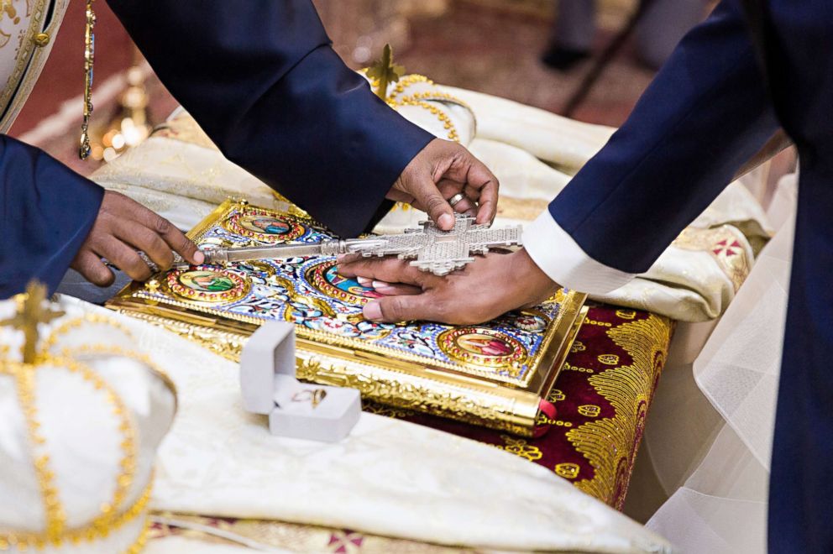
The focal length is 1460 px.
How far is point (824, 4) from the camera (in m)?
0.842
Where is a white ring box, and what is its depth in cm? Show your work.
Position in the image: (290, 392)
Edges: (245, 345), (343, 437)
Size in the image = sqrt((343 - 245)**2 + (437 - 345)**2) = 134 px
Physical size ~ 8.9 cm
Distance = focal length * physical size / size in the image = 1460 * 8.9 / 134 = 97.0 cm
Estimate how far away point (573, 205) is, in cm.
109.0
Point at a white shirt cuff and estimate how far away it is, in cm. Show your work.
Position in the image: (568, 258)
Edges: (524, 228), (614, 290)
Size in the image = sqrt((614 - 524)**2 + (290 - 228)**2) = 109 px
Physical size ~ 8.3 cm
Distance = focal length * physical size / size in the image = 1460 * 8.3 / 109 = 111.2 cm
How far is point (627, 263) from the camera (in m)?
1.108
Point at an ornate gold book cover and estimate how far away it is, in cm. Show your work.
Position in the image: (353, 342)
Edges: (131, 284), (551, 382)
Size in the image = sqrt((551 - 131)**2 + (382 - 284)**2) = 431 px
Physical size ~ 32.4 cm
Distance = focal length * physical size / size in the image = 1460 * 32.4 / 431 = 109.8 cm
